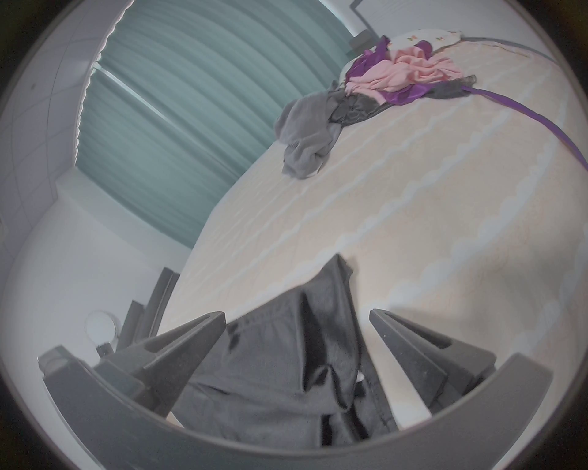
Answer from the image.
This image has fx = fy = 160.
[request] How far away from the viewer does the surface at 344,328 sit? Report lengths in mm. Roughly is fine.
[reply] 112 mm from the camera.
[request] Please report how much more distance separates the camera from the surface at 229,170 than from the surface at 307,105. Report lengths in mm. Roughly is fine.
[reply] 1283 mm behind.
[request] How distant is the surface at 229,170 from the surface at 348,308? Report lengths in mm. Roughly is fine.
[reply] The distance is about 1799 mm.
